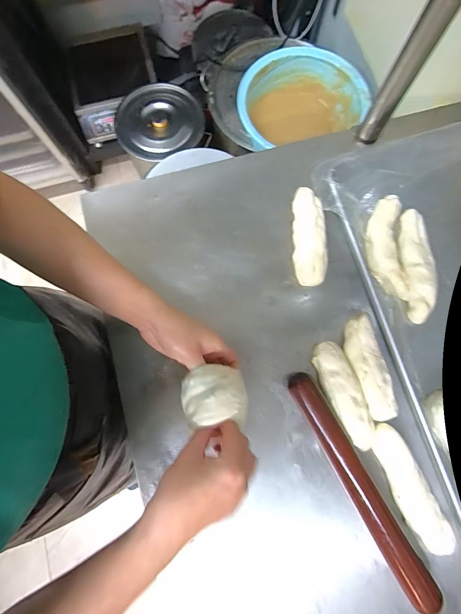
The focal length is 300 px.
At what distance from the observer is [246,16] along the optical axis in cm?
122.1

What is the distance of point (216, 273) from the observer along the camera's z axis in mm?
484

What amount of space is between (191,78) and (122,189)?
1.027 m

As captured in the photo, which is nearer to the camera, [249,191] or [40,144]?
[249,191]

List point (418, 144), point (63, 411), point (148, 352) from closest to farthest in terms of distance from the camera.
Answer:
point (63, 411), point (418, 144), point (148, 352)

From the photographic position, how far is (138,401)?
0.696 meters

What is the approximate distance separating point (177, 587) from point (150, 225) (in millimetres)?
1568

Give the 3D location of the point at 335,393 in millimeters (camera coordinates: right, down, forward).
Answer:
(151, 124, 430)

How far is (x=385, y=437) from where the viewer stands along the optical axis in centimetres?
42.7

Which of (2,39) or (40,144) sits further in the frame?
(40,144)

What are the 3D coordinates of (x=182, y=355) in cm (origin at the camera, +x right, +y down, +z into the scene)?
(-5.6, 5.6, 34.5)

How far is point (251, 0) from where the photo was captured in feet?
4.011

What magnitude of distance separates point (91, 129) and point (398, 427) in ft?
4.950

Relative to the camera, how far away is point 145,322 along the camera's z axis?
1.129ft

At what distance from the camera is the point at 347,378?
0.427 metres

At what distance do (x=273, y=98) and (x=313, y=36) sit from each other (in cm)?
30.4

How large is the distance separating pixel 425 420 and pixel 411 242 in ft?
0.882

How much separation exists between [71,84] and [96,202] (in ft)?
3.492

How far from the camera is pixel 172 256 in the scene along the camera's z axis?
48.5 cm

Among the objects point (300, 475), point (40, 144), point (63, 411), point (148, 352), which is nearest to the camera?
point (63, 411)

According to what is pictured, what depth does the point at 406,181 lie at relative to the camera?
1.631 feet

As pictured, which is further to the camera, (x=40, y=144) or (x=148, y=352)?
(x=40, y=144)

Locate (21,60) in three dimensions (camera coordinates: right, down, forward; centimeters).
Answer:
(-67.8, -79.9, 96.6)
